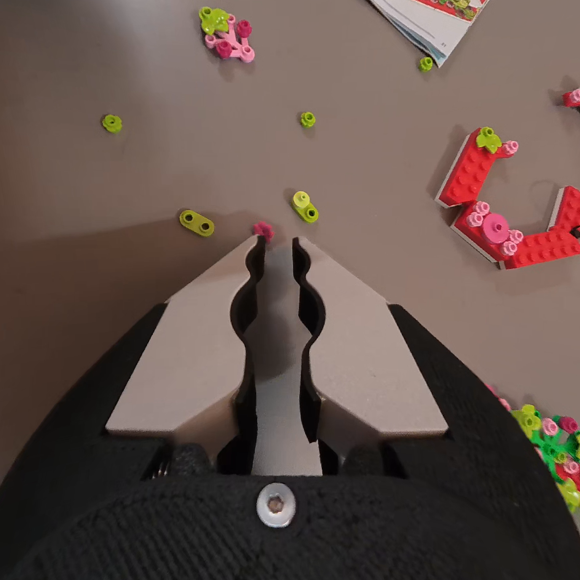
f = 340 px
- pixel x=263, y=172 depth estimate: 0.161 m
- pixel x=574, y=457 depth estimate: 0.180 m
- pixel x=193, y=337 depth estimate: 0.085 m
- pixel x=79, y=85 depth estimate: 0.141 m
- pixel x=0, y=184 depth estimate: 0.131 m
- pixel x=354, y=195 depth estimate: 0.174 m
